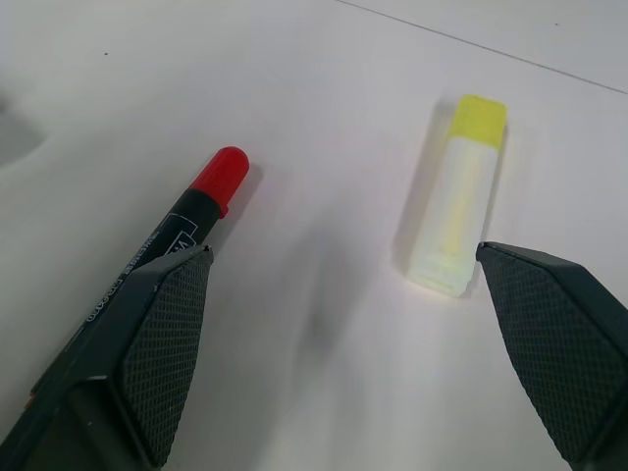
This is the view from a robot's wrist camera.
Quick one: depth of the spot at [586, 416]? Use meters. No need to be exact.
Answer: 0.06 m
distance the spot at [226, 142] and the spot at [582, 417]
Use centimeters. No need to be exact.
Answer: 18 cm
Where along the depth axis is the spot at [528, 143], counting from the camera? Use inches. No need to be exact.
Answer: 9 in
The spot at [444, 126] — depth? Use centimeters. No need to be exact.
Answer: 22 cm
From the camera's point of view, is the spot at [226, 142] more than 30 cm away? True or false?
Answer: False
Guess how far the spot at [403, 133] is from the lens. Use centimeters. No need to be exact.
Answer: 21 cm
